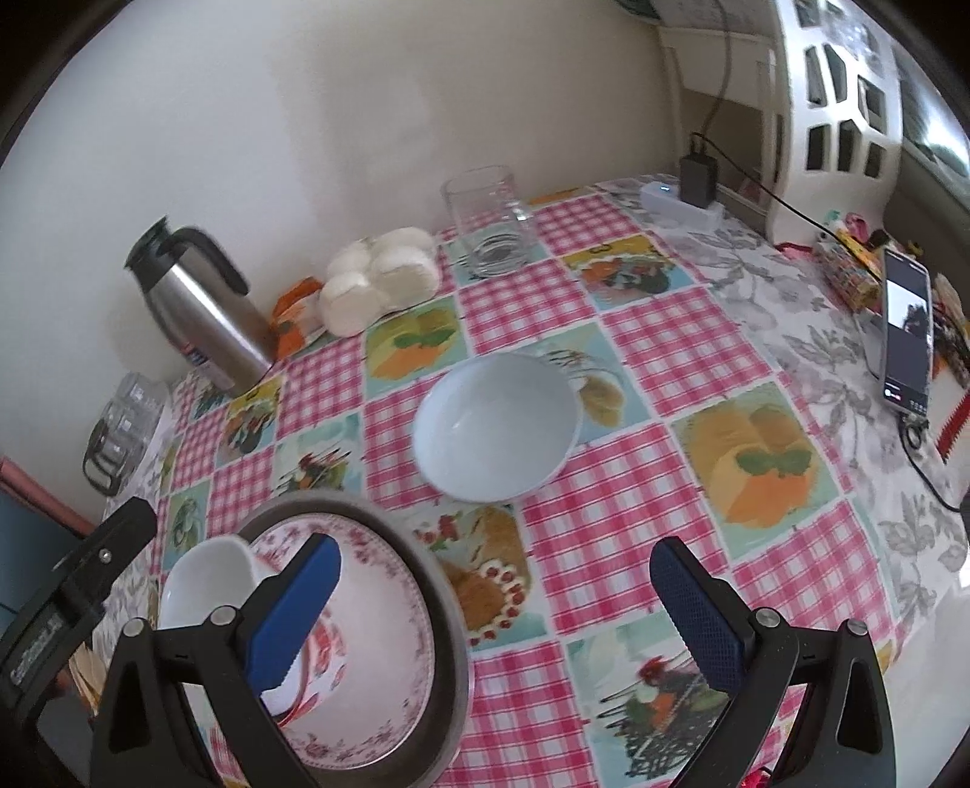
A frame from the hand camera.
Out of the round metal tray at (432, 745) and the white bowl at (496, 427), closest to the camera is the round metal tray.
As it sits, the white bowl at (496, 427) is 1.9 in tall.
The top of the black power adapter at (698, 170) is 3.8 in above the table.
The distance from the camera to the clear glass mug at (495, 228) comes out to 14.5 in.
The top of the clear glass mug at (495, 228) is 4.3 in above the table.
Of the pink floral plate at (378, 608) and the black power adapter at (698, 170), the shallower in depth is the pink floral plate.
